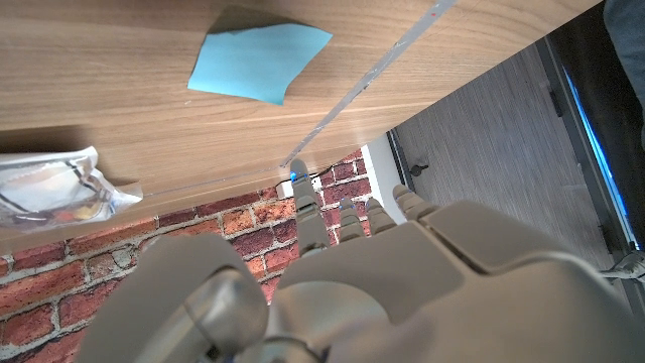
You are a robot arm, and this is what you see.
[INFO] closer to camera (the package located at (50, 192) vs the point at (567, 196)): the package located at (50, 192)
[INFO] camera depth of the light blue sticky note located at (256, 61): 15.2 cm
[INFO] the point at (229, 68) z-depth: 15.0 cm
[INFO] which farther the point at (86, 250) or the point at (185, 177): the point at (86, 250)
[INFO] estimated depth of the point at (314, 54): 16.7 cm
